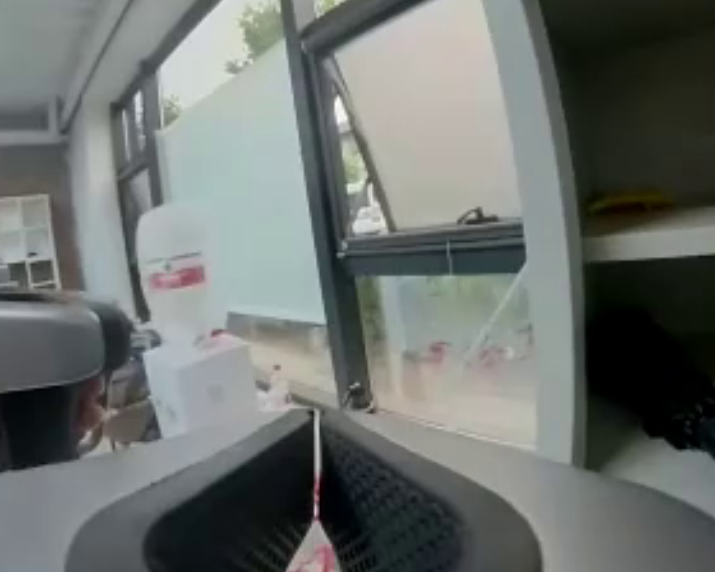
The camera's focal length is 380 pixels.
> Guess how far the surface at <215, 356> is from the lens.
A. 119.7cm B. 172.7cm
A
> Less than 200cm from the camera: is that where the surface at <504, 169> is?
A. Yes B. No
A
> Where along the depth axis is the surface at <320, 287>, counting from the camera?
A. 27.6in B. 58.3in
B
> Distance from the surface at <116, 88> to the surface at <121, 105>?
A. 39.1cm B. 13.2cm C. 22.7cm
C
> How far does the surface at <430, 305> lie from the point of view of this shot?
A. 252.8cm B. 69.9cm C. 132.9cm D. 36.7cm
C
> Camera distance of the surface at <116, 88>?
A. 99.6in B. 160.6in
A
